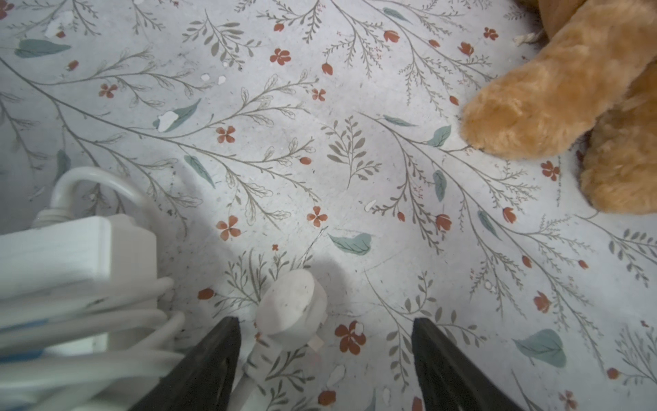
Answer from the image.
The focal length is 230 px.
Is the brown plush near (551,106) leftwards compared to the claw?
no
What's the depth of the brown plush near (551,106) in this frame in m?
approximately 0.143 metres
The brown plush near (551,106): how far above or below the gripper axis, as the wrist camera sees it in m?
up by 0.073 metres
